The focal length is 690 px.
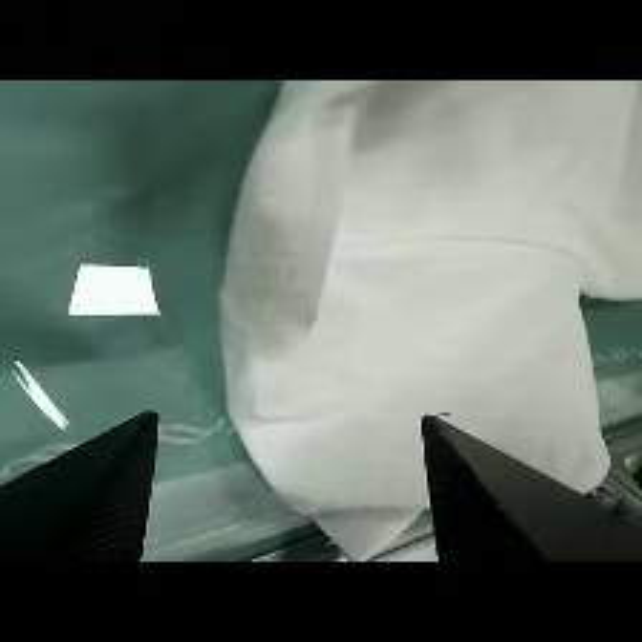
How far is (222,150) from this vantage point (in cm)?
16.6

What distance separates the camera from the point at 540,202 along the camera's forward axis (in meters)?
0.267

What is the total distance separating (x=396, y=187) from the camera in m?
0.213

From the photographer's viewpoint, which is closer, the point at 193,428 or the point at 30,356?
the point at 30,356

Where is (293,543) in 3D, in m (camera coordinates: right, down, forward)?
(-0.002, 0.097, 0.317)

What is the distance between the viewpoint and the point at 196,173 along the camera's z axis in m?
0.165

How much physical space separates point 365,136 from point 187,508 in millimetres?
143

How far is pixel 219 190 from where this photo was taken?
0.173 m

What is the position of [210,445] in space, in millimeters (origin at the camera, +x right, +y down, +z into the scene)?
(-30, 39, 234)

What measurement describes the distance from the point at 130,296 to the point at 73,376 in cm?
2.7

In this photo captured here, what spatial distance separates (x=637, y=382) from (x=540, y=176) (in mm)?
280

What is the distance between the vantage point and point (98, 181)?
0.152 meters

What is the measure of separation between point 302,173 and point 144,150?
0.157ft

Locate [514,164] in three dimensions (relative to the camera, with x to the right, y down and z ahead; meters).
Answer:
(0.076, -0.059, 0.242)

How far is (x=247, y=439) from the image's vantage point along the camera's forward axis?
0.243 metres

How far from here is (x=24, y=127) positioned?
135 mm

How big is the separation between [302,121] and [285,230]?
0.104 ft

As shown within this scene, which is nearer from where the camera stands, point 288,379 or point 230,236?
point 230,236

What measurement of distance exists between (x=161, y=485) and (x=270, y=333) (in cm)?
6.4

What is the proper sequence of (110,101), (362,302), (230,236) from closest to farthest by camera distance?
(110,101) → (230,236) → (362,302)

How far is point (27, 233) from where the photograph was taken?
5.87 inches

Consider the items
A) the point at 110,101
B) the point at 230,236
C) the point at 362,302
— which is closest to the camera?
the point at 110,101

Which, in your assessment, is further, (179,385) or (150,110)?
(179,385)
